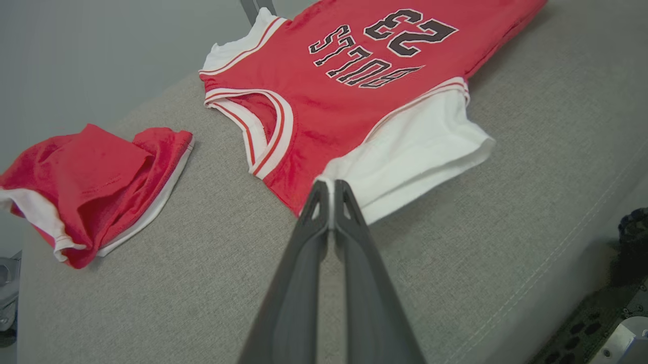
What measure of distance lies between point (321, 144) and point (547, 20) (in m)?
0.324

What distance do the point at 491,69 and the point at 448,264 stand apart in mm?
218

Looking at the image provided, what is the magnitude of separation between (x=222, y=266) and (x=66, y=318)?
0.573 feet

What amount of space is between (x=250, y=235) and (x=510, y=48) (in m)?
0.349

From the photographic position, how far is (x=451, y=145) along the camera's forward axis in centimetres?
13.7

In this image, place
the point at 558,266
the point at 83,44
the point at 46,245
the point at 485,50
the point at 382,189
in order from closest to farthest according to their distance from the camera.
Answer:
the point at 382,189, the point at 558,266, the point at 485,50, the point at 46,245, the point at 83,44

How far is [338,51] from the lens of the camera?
0.319 meters

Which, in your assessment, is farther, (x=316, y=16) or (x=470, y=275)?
(x=316, y=16)

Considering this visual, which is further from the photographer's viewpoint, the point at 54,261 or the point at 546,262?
the point at 54,261

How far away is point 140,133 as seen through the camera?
28.4 centimetres

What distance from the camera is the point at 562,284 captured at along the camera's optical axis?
18.8cm

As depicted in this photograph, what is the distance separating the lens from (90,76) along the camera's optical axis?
53.8cm

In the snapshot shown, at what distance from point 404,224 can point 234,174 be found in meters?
0.175

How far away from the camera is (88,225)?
23.2 cm

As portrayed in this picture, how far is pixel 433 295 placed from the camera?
19.0 centimetres

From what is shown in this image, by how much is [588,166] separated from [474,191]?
11.0cm

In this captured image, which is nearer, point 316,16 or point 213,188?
point 213,188

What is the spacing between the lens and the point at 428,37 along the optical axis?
0.298 meters

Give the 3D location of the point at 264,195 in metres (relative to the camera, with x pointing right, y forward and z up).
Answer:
(-0.057, 0.241, -0.020)

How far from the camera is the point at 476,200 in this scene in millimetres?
211

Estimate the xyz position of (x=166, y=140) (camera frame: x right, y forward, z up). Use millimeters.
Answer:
(-174, 273, 38)

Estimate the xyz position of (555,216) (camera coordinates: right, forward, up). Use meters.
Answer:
(0.196, 0.201, -0.035)

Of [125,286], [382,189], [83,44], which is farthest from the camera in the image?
[83,44]
